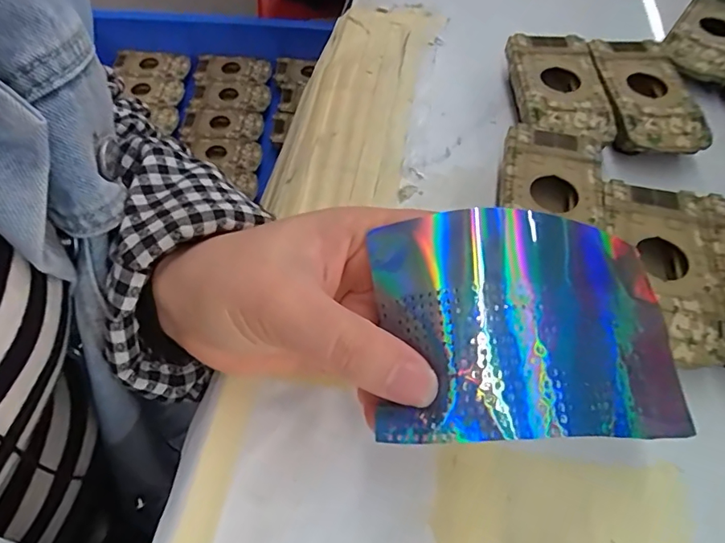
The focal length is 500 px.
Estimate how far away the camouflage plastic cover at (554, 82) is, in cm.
31.7
